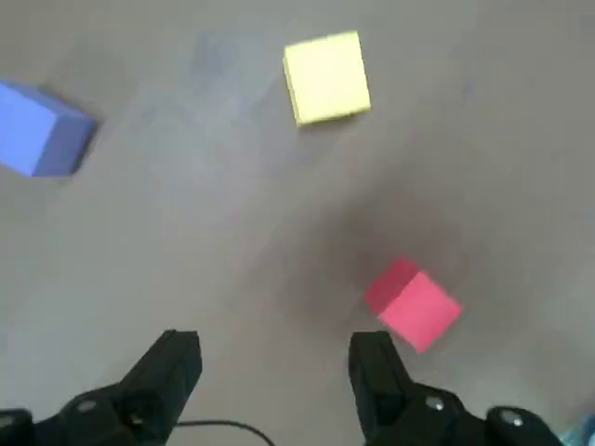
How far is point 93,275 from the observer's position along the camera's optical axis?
37.7 cm

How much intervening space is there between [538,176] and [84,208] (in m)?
0.479

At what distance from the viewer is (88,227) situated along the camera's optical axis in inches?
14.46

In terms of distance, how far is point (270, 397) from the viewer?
416mm

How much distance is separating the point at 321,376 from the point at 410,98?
1.053 feet

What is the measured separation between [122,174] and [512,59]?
0.410m

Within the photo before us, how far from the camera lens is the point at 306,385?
416 mm

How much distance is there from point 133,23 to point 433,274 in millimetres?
396

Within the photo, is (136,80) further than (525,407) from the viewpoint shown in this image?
No

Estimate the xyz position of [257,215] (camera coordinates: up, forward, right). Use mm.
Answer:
(12, 375, -44)

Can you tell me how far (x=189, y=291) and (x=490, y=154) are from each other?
0.352 metres

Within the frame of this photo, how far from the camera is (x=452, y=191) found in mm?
383

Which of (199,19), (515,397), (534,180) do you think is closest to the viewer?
(199,19)

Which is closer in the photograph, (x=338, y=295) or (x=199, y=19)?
(x=199, y=19)

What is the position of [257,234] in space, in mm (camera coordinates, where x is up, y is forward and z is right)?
(-8, 379, -45)

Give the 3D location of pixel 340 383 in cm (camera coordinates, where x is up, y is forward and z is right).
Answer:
(-18.3, 41.8, 4.7)

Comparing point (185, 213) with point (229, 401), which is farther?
point (229, 401)

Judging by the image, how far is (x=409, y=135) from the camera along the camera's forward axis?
1.209 ft

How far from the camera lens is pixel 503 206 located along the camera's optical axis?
1.277 feet

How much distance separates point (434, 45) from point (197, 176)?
27.0cm

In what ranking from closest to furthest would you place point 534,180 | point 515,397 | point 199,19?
point 199,19 < point 534,180 < point 515,397

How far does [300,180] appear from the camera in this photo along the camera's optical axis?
37.1cm

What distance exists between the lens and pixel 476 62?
14.13 inches
